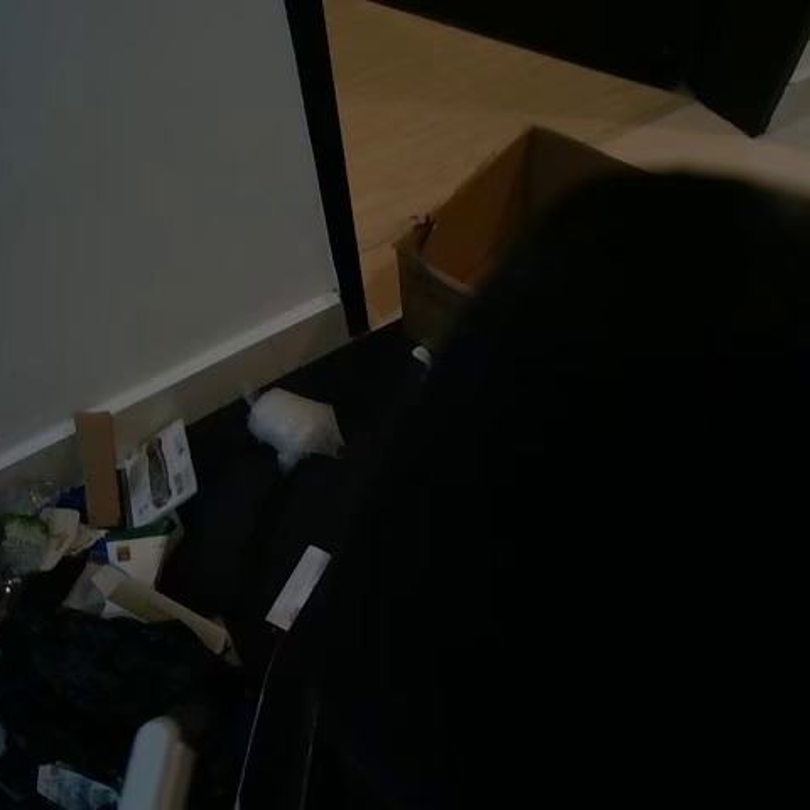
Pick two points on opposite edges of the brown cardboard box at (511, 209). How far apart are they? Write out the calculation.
Real span ~ 32.7 cm
Edges: (402, 306), (584, 146)
Span in pixels = sqrt((584 - 402)**2 + (306 - 146)**2) = 242 px
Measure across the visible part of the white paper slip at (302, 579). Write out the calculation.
Real span ~ 8.8 cm
Edges: (276, 624), (320, 550)
Span in pixels = sqrt((320 - 276)**2 + (624 - 550)**2) = 86 px
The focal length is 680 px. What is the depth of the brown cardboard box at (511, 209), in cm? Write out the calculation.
Distance from the camera = focal length * real span / span in pixels = 680 * 32.7 / 242 = 91.9 cm
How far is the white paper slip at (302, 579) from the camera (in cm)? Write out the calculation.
Distance from the camera = focal length * real span / span in pixels = 680 * 8.8 / 86 = 69.6 cm
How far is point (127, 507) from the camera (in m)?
0.79
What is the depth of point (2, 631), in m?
0.67
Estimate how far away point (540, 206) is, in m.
1.00
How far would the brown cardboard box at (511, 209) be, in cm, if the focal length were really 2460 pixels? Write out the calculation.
Distance from the camera = focal length * real span / span in pixels = 2460 * 32.7 / 242 = 332.4 cm
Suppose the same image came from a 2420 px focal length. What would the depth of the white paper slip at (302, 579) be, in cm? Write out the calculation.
Distance from the camera = focal length * real span / span in pixels = 2420 * 8.8 / 86 = 247.6 cm
